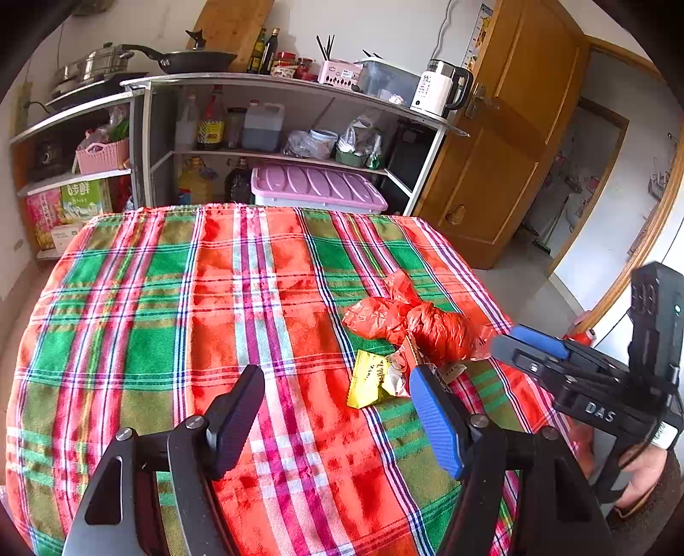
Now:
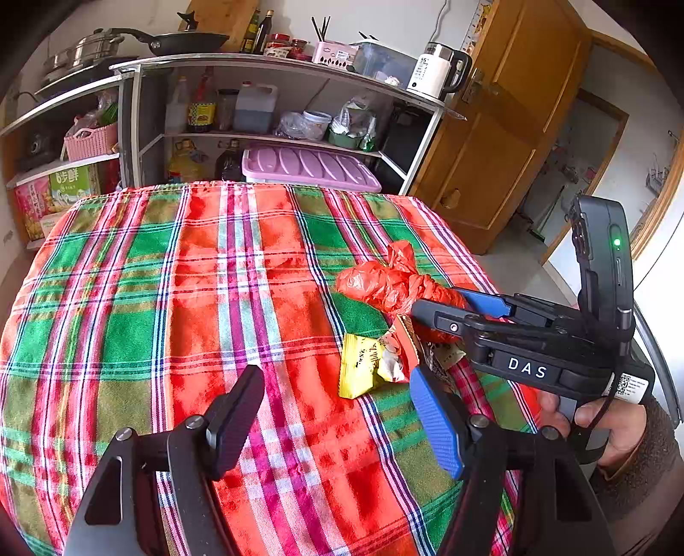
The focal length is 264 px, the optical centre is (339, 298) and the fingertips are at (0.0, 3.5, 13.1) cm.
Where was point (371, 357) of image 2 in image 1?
[377, 372]
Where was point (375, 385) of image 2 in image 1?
[380, 398]
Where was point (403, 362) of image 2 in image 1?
[406, 378]
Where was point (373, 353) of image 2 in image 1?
[379, 369]
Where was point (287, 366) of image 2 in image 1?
[298, 379]
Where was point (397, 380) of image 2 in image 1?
[399, 394]
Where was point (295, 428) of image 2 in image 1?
[305, 435]
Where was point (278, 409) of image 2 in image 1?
[290, 418]
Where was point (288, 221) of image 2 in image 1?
[298, 244]
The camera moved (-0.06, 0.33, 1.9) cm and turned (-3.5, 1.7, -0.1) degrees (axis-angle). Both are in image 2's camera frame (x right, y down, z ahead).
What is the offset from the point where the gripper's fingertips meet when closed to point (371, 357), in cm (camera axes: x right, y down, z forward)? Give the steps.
In image 1: (377, 372)
Lens distortion: small
With the camera's turn undone = (377, 372) rotated by (3.5, -1.7, 0.1) degrees = (368, 355)
Shift in x = 368 - 371 = -3 px, too small to triangulate
Depth by eye: about 17.0 cm
Right of the camera = (x - centre x) * depth / focal length = (371 - 339) * 17.0 / 264 = 2.1 cm
Down from the camera = (y - centre y) * depth / focal length = (357 - 298) * 17.0 / 264 = 3.8 cm
From the fingertips = (right, down, depth) - fingertips = (2.1, 3.8, 17.0) - (0.0, 3.5, 13.1) = (2.1, 0.3, 3.9) cm
Between the fingers? no
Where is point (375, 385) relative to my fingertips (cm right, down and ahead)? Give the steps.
In image 1: (380, 398)
Lens distortion: small
With the camera's turn undone = (380, 398) rotated by (3.5, -1.7, 0.1) degrees = (371, 380)
Shift in y = 380 - 385 = -5 px, too small to triangulate
Depth by eye: about 17.2 cm
Right of the camera: about 2.5 cm
Down from the camera: about 5.9 cm
From the fingertips = (right, down, depth) - fingertips = (2.5, 5.9, 17.2) - (0.0, 3.5, 13.1) = (2.5, 2.4, 4.1) cm
Between the fingers? no
